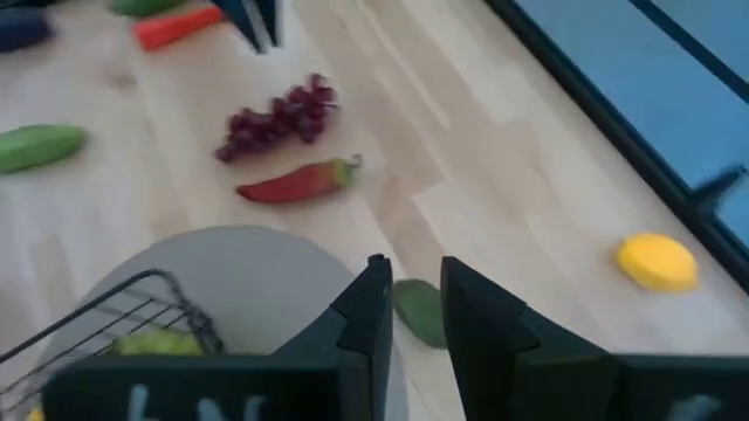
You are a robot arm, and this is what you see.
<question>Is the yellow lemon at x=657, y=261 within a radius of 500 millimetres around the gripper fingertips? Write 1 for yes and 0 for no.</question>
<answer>1</answer>
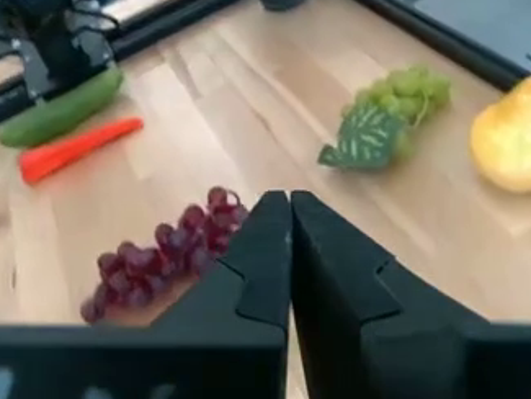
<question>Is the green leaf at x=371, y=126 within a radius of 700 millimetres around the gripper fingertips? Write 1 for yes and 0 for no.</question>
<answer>1</answer>
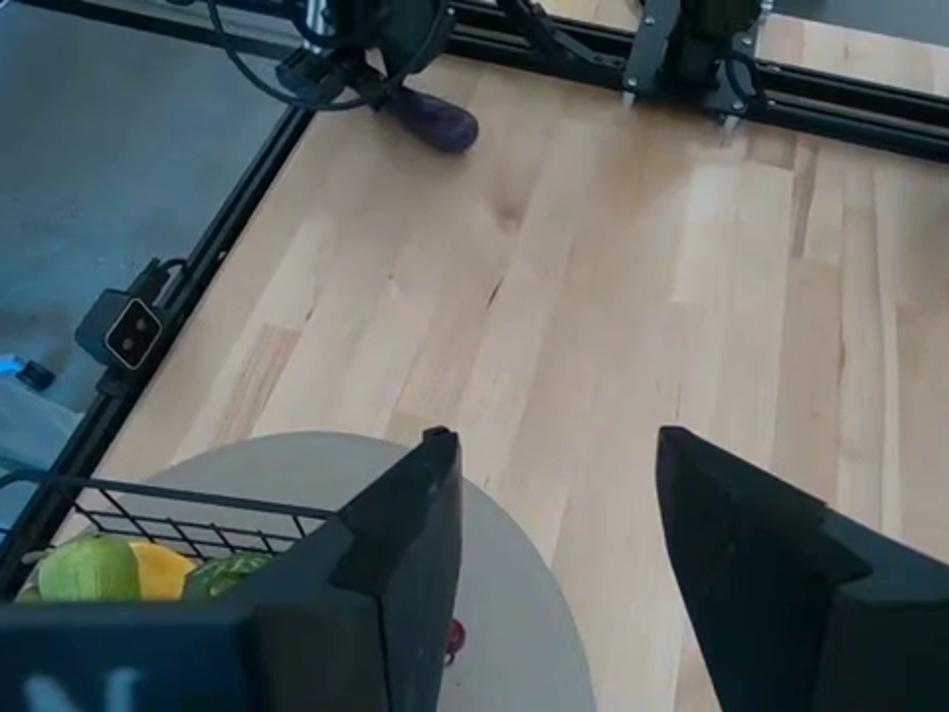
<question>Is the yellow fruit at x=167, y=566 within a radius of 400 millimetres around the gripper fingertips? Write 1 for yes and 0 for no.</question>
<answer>1</answer>
